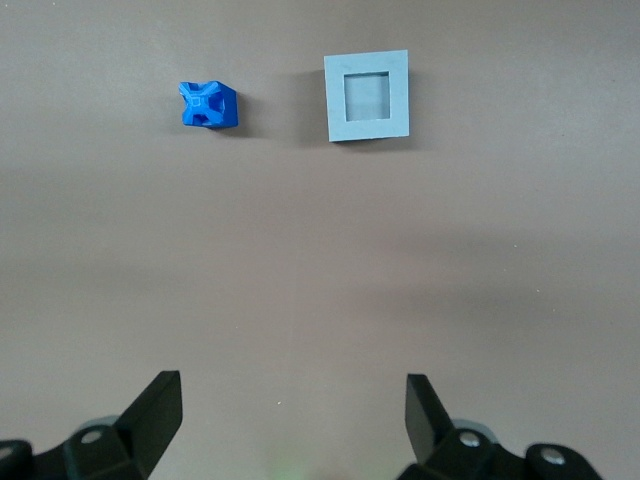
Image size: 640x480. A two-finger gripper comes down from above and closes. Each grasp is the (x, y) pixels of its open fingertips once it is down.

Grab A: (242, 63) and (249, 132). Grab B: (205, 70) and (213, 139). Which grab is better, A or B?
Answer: B

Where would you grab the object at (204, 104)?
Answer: [[170, 104], [240, 110]]

